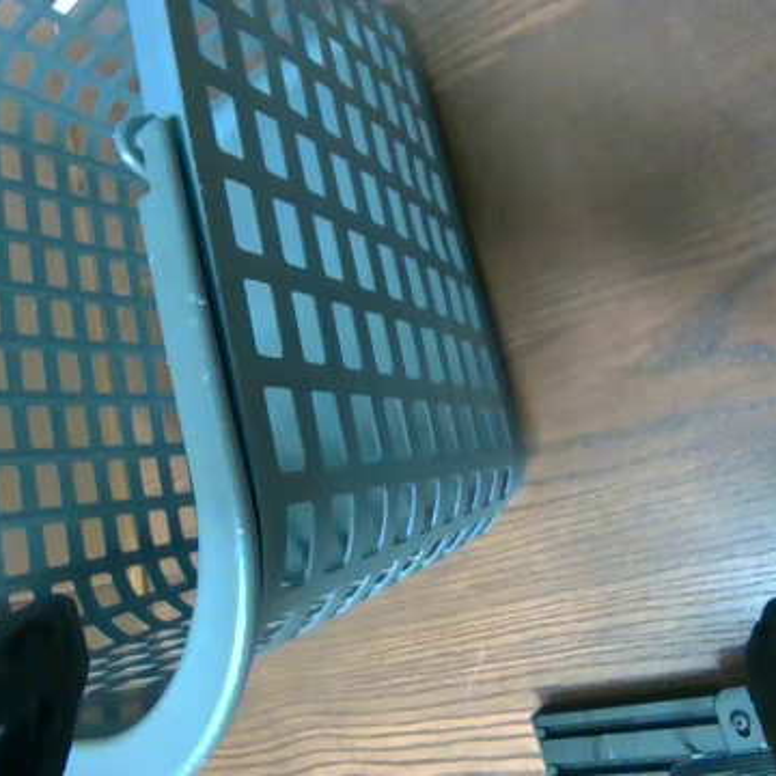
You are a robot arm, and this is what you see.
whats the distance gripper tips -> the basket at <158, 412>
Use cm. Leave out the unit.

36.5

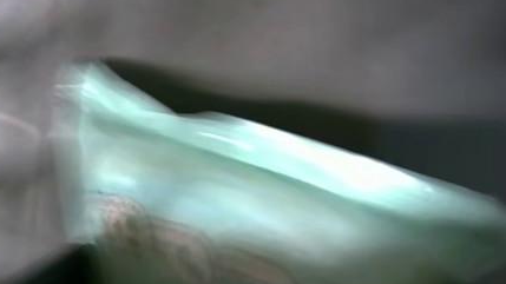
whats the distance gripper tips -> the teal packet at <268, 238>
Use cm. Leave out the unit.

2.0

